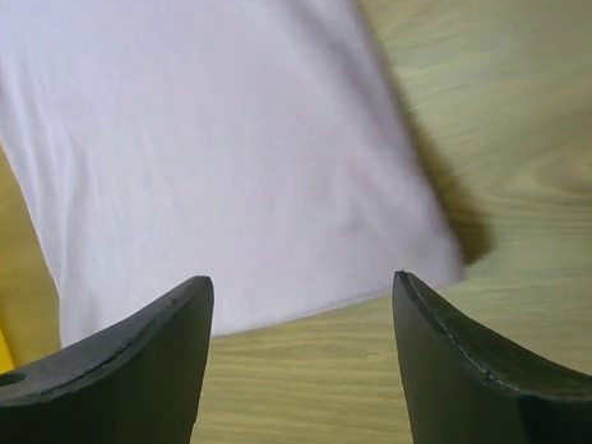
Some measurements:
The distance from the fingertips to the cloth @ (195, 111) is 0.189 m.
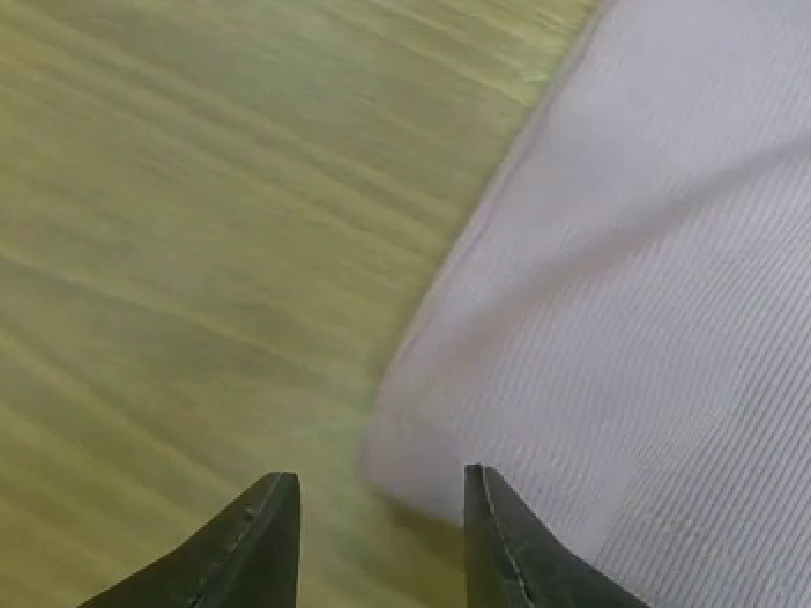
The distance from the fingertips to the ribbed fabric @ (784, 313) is 0.084 m.
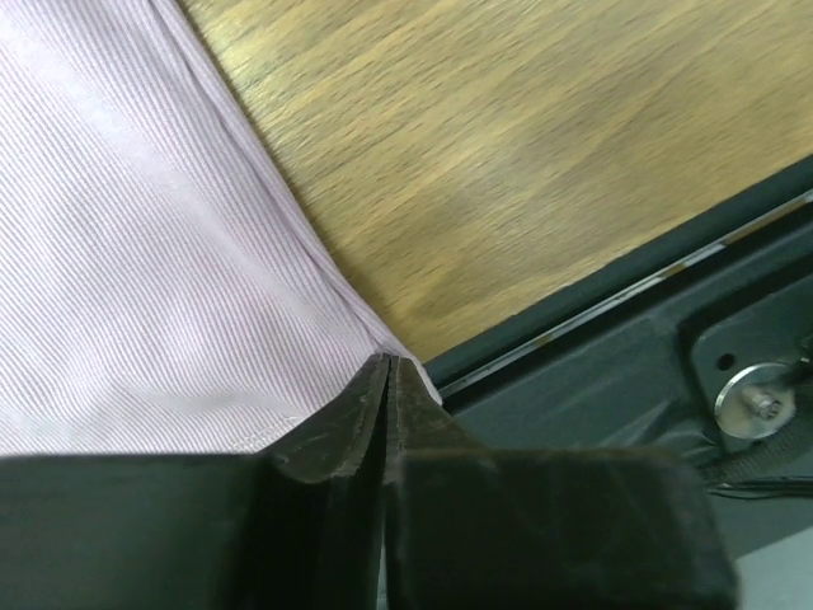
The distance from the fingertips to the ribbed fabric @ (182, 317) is 0.064 m.
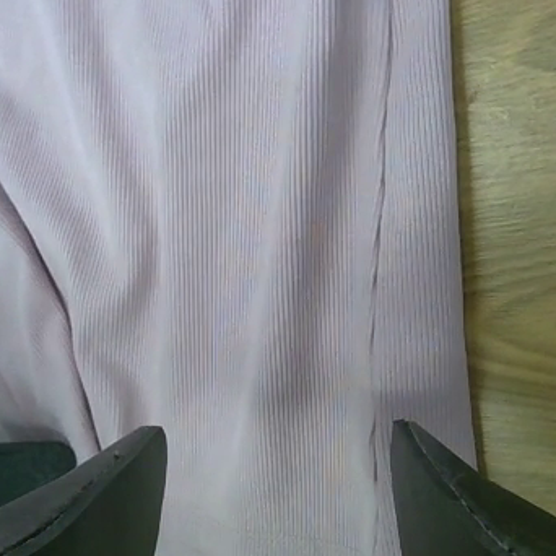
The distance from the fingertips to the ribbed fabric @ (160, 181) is 0.118 m.
